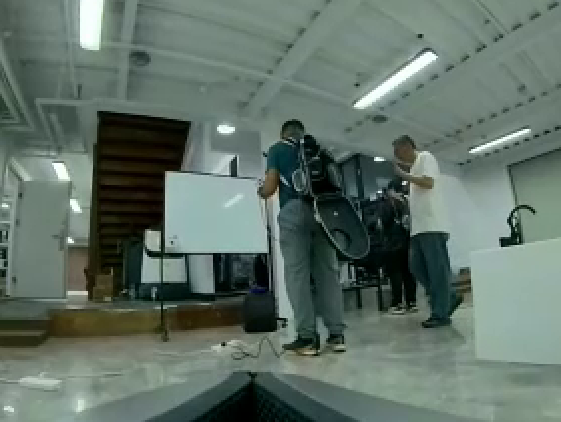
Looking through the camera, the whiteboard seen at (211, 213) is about 3.1 metres away.
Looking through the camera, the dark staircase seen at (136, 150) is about 4.0 metres away.
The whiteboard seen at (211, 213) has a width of 1.1 metres.
